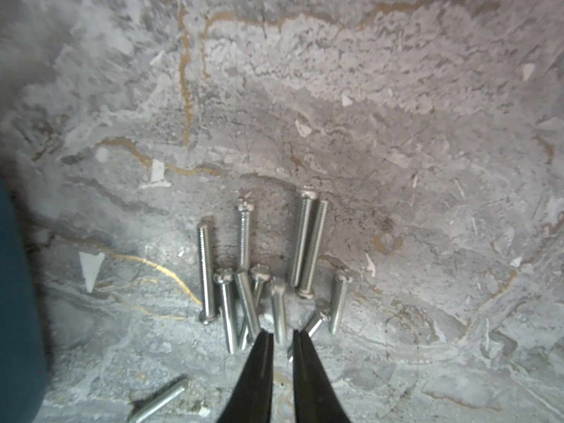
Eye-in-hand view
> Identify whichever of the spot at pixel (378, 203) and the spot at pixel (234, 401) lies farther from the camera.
The spot at pixel (378, 203).
